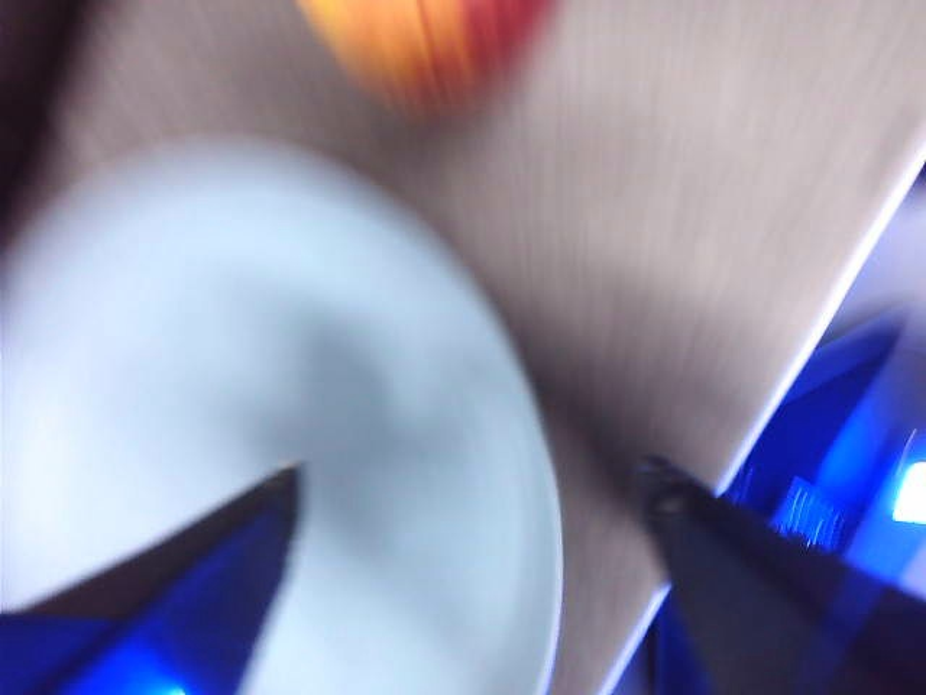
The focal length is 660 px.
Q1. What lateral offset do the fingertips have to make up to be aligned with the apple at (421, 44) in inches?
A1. Roughly 0.5 inches to the left.

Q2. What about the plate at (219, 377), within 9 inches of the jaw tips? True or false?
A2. true

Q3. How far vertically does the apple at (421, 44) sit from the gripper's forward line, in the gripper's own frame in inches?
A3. Offset is 3.3 inches up.

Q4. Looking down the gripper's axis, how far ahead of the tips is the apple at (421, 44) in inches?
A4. 2.4 inches from the fingertips.

